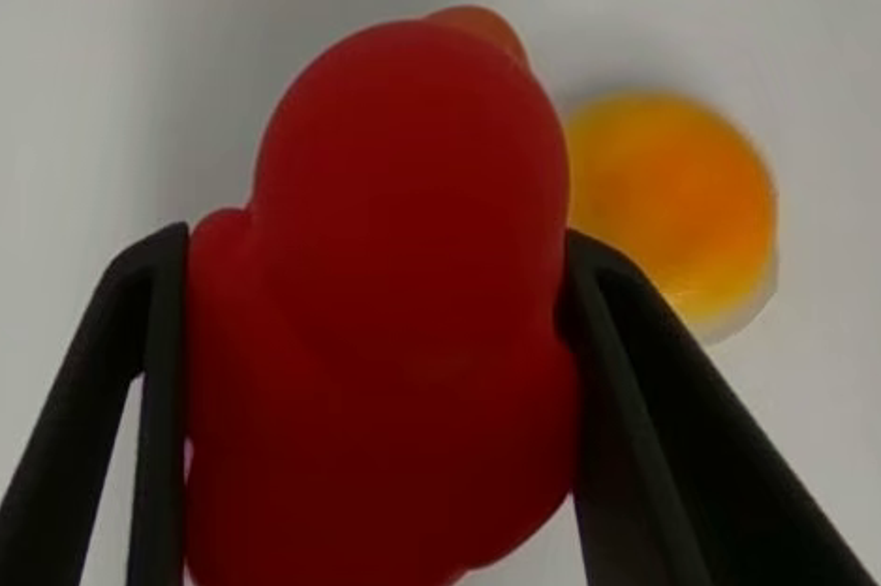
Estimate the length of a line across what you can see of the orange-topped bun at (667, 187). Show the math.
Real size ≈ 5.9 cm
Edge pixels: (576, 107), (775, 282)
Apparent size = √((775 − 576)² + (282 − 107)²) = 265 px
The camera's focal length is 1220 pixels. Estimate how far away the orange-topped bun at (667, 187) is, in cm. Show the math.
Distance = focal length × real size ÷ apparent size = 1220 × 5.9 ÷ 265 = 27.2 cm
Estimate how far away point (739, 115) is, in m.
0.306
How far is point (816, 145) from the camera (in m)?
0.298
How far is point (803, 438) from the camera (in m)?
0.280
